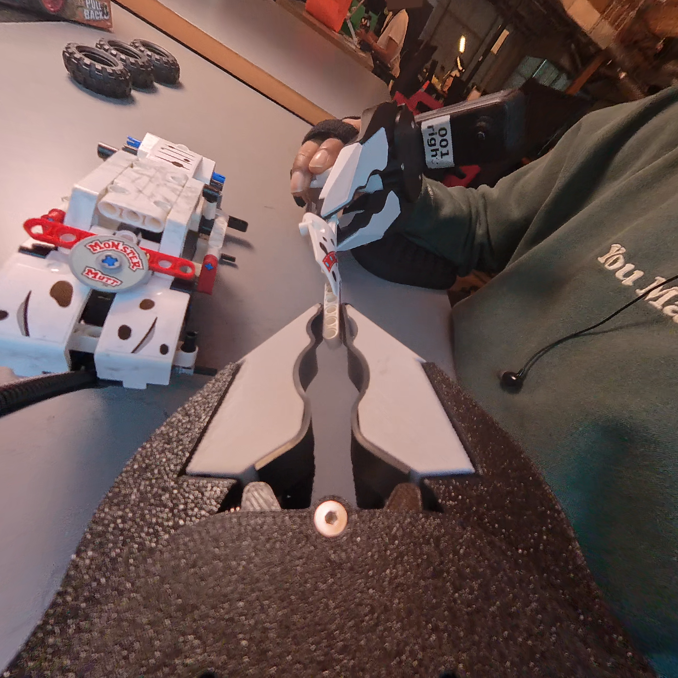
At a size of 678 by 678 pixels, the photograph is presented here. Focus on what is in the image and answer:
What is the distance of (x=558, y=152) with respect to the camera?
33.4 cm

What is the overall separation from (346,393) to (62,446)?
16.5 centimetres

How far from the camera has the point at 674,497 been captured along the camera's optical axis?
16.3 cm

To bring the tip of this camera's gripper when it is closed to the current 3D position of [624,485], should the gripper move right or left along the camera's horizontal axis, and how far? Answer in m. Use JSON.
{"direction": "right", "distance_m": 0.181}

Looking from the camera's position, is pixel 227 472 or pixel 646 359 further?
pixel 646 359

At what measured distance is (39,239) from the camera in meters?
0.10

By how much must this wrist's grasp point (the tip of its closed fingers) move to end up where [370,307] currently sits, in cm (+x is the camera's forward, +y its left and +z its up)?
(15.6, -3.5, 2.0)

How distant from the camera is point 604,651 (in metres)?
0.04

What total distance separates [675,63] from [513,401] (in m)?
7.37

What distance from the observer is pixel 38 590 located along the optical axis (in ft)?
0.35

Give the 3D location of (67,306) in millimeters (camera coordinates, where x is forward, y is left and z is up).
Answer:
(101, 96, 11)

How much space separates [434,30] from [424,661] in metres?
6.53

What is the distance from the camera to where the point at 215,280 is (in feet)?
0.76

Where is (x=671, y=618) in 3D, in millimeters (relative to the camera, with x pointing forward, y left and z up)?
(163, -191, -160)

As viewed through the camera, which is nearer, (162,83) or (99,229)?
(99,229)

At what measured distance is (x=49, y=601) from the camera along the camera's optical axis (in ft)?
0.35

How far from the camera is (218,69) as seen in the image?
1.683 feet

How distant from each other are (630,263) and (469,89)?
5.61m

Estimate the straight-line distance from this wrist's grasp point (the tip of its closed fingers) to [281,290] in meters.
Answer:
0.12

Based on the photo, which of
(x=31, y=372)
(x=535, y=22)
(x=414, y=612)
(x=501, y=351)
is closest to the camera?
(x=414, y=612)

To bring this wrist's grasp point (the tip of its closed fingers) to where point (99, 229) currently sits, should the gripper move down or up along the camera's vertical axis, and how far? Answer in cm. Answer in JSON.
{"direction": "up", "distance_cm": 3.1}

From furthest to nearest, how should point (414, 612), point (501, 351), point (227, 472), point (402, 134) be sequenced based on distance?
1. point (501, 351)
2. point (402, 134)
3. point (227, 472)
4. point (414, 612)

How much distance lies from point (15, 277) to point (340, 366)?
0.19 meters

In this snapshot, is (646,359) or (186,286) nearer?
(186,286)

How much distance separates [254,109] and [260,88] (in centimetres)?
9.9

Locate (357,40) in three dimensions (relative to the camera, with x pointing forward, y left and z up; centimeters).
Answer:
(259.8, -16.9, 272.3)

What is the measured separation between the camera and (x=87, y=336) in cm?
10.8
